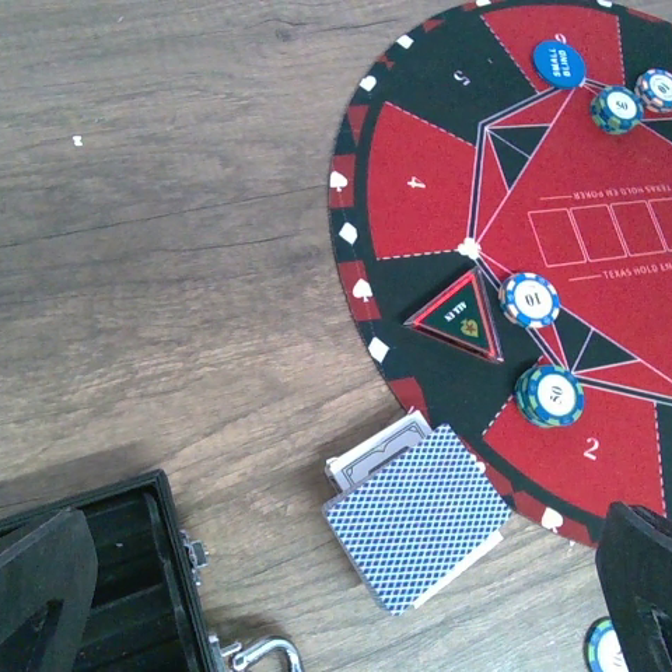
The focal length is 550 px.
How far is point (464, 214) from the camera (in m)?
0.40
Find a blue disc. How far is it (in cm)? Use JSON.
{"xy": [559, 62], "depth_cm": 46.5}
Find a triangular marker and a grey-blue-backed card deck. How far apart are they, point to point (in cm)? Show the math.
Triangular marker: at (461, 318), depth ≈ 36.9 cm
Grey-blue-backed card deck: at (419, 514), depth ≈ 29.2 cm
Gap in the image plane ≈ 11.4 cm
Depth gap = 36.9 − 29.2 = 7.7 cm
Straight-line distance = √(gap in the image plane² + depth gap²) = √(11.4² + 7.7²) = 13.8 cm
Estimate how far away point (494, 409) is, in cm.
35.7
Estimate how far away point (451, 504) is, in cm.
29.6
